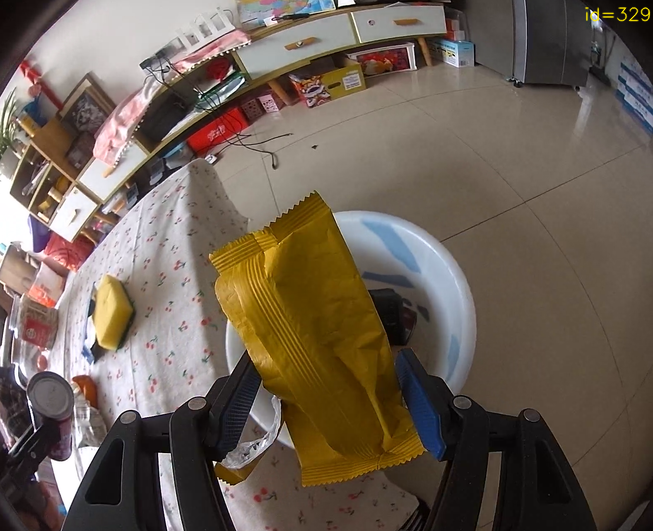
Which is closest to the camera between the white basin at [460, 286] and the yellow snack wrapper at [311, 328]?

yellow snack wrapper

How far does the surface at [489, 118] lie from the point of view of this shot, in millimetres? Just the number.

664

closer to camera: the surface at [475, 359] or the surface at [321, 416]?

surface at [321, 416]

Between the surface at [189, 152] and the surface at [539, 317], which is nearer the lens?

surface at [539, 317]

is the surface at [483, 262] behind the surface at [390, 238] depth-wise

Yes

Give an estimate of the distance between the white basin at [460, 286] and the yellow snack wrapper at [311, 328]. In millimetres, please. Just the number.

117

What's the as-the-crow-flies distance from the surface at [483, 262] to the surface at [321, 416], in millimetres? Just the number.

506

